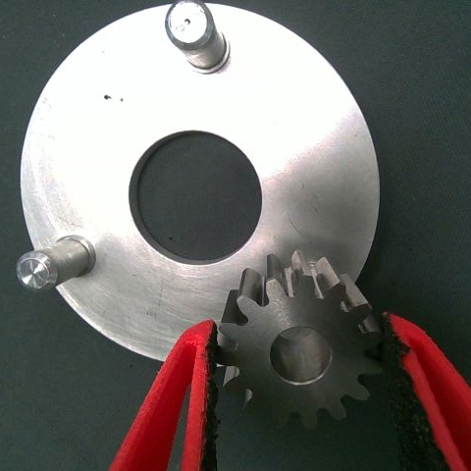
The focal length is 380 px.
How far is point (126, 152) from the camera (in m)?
0.14
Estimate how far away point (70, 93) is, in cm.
13.4
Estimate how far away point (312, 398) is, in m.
0.09
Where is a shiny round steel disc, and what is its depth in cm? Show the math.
Location: (126, 92)
Endpoints: (30, 236), (353, 99)
Size in the image = sqrt((353 - 30)^2 + (236 - 99)^2) = 351 px
Actual size: about 13.0 cm
Depth = focal length * actual size / size in the image = 380 * 13.0 / 351 = 14.1 cm
